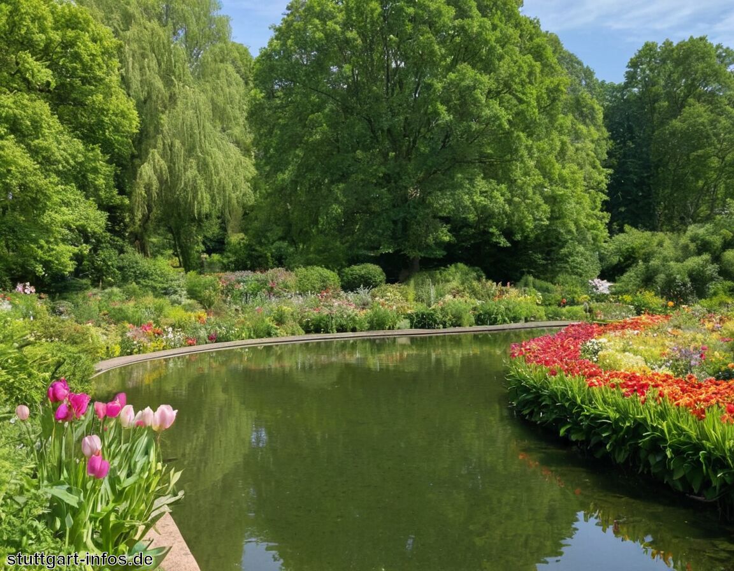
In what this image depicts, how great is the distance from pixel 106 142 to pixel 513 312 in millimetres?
14479

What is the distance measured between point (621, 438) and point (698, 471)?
3.28ft

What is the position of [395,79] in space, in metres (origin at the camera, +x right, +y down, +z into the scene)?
(1.18, -8.39, 25.67)

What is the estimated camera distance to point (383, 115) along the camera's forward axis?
24688mm

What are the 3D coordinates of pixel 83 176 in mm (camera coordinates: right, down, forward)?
(-9208, -3545, 20391)

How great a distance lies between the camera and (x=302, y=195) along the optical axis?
87.0ft

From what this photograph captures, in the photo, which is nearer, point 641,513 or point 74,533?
point 74,533

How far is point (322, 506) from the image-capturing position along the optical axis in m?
5.20

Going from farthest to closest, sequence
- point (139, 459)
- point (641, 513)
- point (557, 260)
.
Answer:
point (557, 260) → point (641, 513) → point (139, 459)

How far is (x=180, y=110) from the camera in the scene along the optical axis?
2311 cm

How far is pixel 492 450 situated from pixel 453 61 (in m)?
21.7

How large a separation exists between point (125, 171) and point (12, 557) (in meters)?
23.2

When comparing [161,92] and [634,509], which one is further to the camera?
[161,92]

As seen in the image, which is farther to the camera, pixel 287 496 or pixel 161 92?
pixel 161 92

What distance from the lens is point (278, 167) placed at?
85.3 ft

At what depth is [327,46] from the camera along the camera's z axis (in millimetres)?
25094

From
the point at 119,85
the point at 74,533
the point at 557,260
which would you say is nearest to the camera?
the point at 74,533

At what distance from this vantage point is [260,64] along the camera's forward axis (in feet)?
87.6

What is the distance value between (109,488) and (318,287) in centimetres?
1641

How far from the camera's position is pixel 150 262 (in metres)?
21.2

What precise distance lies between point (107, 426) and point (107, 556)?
0.95 meters

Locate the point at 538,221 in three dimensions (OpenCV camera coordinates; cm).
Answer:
(707, -265, 2598)

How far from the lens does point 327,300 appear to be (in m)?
18.2
